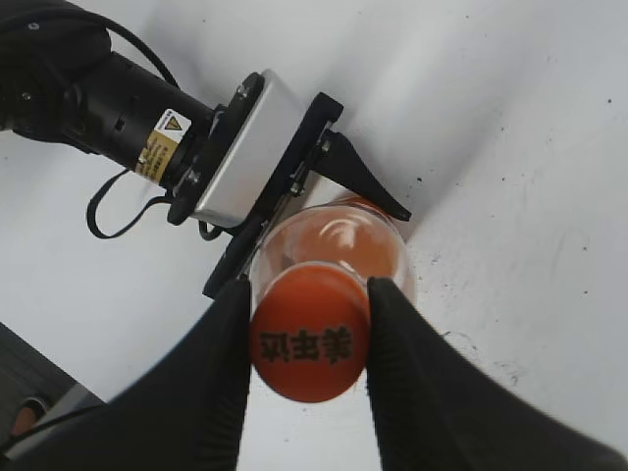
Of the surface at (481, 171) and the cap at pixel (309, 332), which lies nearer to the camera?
the cap at pixel (309, 332)
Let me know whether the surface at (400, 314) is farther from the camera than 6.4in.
no
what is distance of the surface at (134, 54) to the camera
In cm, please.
approximately 37.6cm
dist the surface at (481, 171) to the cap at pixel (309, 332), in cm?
approximately 26.1cm
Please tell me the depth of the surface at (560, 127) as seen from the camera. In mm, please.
approximately 320mm
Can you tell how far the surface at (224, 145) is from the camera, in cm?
approximately 21.6cm
